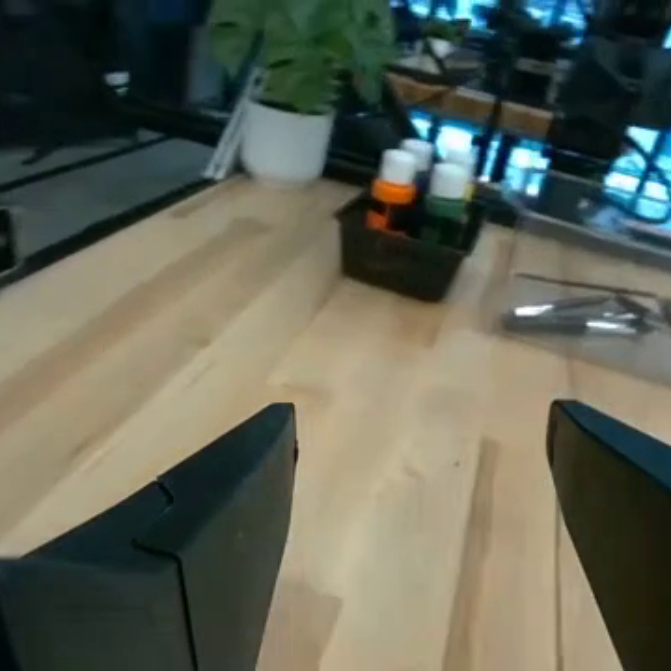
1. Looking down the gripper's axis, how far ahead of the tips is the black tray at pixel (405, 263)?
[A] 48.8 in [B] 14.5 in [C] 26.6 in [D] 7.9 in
B
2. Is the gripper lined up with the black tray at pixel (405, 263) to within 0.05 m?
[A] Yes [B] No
B
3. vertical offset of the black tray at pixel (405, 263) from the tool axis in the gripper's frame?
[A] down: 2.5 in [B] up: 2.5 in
A
